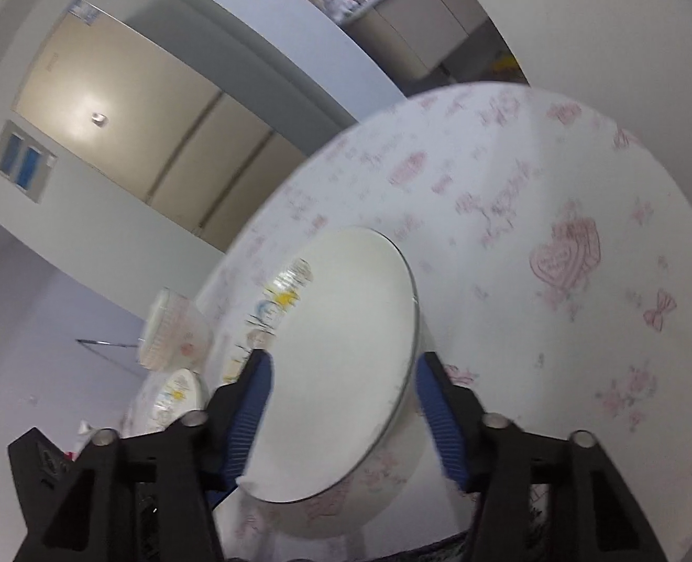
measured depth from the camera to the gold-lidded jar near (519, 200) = No gold-lidded jar in view.
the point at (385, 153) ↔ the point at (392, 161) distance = 0.028 metres.
